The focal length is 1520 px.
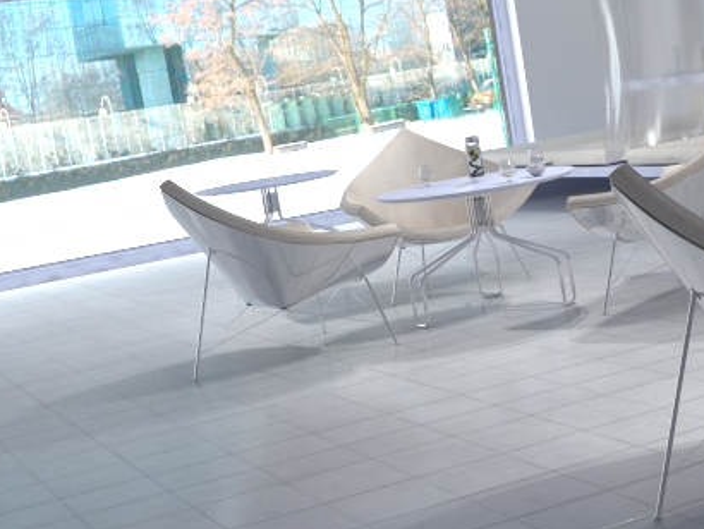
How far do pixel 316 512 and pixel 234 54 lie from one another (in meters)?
9.27

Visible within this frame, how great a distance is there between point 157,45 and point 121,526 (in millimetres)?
8896

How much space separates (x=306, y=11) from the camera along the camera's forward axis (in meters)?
12.9

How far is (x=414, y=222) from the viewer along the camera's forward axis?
287 inches

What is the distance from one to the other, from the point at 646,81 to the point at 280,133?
4623 millimetres

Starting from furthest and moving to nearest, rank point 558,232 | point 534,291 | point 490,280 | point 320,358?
1. point 558,232
2. point 490,280
3. point 534,291
4. point 320,358

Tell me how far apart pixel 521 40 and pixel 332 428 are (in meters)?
7.49

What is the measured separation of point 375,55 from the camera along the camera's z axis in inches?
516

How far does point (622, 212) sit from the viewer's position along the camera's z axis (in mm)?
5518

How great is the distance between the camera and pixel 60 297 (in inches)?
372

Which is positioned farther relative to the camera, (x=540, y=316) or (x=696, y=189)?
(x=540, y=316)

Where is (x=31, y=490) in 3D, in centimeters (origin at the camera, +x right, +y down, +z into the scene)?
(-91, 65, 448)

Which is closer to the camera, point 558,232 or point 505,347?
point 505,347

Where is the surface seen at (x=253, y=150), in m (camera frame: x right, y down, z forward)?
(-0.81, -0.94, 12.74)

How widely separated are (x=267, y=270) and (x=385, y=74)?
7660 mm

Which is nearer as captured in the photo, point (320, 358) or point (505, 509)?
point (505, 509)

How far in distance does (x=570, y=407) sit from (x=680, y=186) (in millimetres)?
1386

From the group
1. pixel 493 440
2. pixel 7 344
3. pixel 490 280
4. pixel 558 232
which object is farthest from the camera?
pixel 558 232

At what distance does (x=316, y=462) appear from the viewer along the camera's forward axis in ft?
13.8

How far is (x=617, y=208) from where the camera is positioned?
18.1 feet

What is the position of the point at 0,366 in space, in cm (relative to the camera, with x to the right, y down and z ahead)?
(-156, 46, 701)

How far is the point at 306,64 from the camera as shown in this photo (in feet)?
42.3

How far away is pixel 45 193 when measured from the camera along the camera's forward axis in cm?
1215
